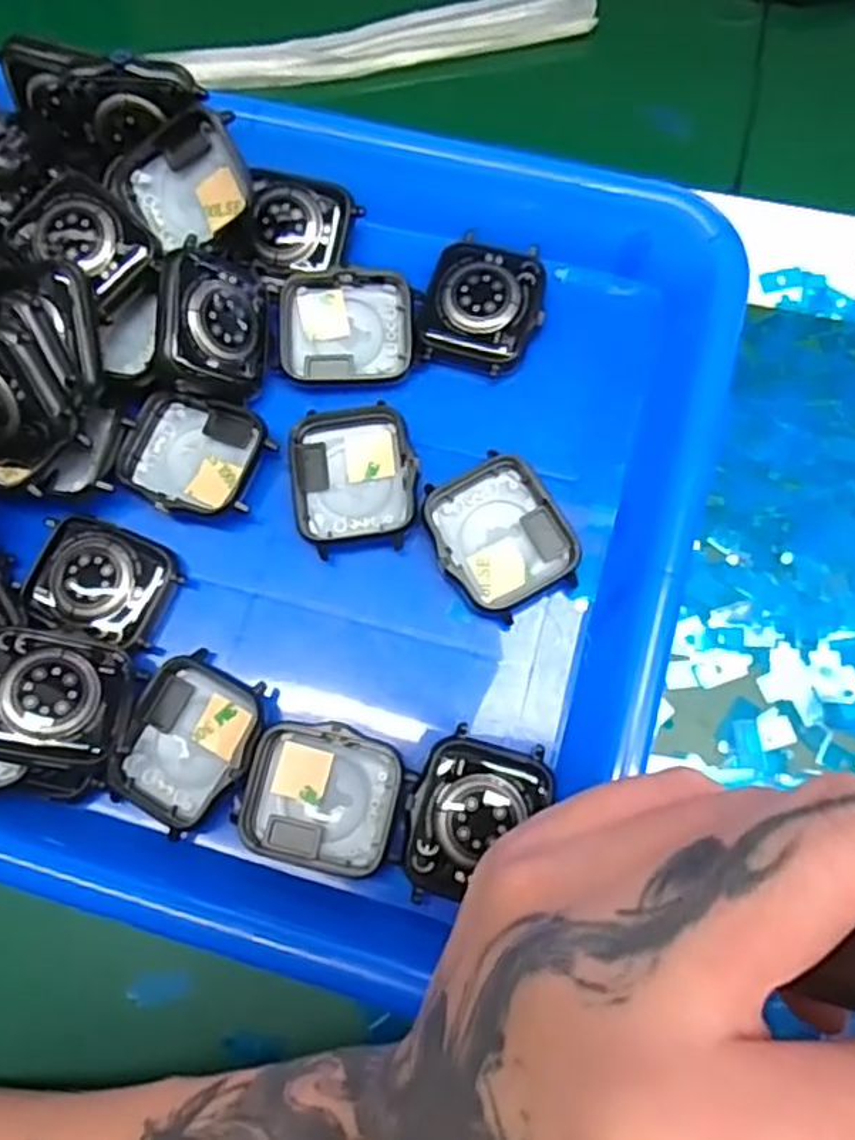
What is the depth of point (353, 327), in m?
0.26
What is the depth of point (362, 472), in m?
0.25
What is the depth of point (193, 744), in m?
0.23
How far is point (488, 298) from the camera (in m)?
0.26
